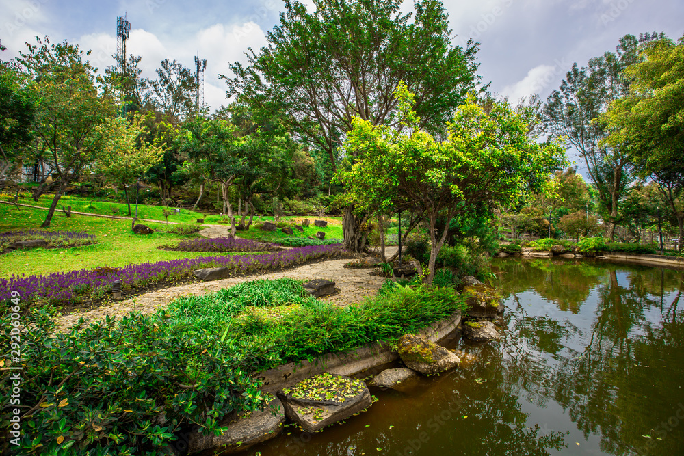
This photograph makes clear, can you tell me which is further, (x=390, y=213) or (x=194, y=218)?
(x=194, y=218)

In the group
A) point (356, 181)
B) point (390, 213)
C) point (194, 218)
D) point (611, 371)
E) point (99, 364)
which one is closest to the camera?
point (99, 364)

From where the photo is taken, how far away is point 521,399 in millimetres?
4215

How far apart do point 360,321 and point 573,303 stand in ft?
28.0

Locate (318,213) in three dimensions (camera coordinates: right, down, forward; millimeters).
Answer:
(-2871, -1748, 34125)

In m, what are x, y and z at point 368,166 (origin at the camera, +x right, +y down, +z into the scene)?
(0.63, -1.47, 6.70)

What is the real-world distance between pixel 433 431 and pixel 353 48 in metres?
11.4

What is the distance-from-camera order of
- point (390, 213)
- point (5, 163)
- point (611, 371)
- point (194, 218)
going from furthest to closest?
1. point (194, 218)
2. point (5, 163)
3. point (390, 213)
4. point (611, 371)

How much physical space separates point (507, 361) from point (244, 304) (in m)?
5.34

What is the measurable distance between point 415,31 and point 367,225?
28.2 feet

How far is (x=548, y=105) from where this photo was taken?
26.8m

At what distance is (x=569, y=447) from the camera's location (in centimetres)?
334

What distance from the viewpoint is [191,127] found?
15281 millimetres

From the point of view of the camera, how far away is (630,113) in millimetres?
16422

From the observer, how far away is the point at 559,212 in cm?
3066

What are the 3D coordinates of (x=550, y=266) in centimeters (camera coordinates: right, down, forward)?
(1266, 233, 1705)

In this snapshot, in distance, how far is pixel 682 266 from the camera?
15.9m

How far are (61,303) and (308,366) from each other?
17.2ft

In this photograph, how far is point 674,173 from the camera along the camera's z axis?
18703mm

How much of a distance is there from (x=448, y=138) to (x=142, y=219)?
70.0 feet

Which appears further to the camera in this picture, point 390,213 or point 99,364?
point 390,213

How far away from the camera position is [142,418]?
8.75 feet
